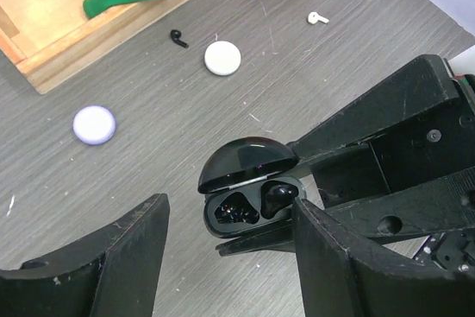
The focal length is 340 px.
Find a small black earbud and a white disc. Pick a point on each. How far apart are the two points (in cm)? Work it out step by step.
Small black earbud: at (175, 33), depth ~ 47.1 cm
White disc: at (222, 56), depth ~ 45.9 cm
Difference across the image ~ 7.6 cm
Depth difference = 47.1 - 45.9 = 1.2 cm
Distance = sqrt(difference across the image**2 + depth difference**2) = sqrt(7.6**2 + 1.2**2) = 7.7 cm
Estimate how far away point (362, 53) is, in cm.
50.5
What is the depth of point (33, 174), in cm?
39.6
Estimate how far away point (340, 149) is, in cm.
15.8
